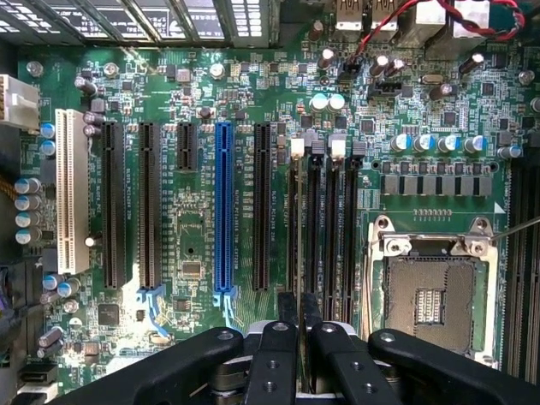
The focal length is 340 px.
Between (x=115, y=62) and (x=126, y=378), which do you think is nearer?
(x=126, y=378)

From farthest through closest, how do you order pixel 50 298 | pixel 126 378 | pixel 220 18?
pixel 50 298
pixel 220 18
pixel 126 378

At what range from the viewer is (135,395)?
73 millimetres

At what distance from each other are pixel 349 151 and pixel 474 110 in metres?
0.074

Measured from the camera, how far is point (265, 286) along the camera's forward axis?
183 millimetres

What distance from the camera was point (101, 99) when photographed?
0.597 ft

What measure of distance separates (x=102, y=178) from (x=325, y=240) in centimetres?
12.5

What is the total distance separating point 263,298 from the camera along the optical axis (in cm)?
18.8

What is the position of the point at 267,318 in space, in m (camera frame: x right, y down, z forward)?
(-0.001, 0.066, 0.189)

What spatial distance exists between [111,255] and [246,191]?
8.0 centimetres

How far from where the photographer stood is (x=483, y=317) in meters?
0.190

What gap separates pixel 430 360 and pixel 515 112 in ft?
0.537

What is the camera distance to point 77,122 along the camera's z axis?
172 mm

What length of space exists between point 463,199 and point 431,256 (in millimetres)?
36

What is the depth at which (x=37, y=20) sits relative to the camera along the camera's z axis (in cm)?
15.8

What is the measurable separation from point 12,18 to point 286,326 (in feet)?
0.606

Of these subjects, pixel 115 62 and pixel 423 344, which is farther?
pixel 115 62

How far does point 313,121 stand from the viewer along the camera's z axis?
186 millimetres

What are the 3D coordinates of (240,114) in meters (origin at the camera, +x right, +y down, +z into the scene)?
(-0.016, -0.048, 0.184)

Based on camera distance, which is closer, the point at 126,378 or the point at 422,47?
the point at 126,378

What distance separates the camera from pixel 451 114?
18.5 centimetres

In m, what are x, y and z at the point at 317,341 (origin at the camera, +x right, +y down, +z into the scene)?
(0.015, 0.043, 0.104)

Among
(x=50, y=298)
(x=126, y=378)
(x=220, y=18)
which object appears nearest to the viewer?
(x=126, y=378)
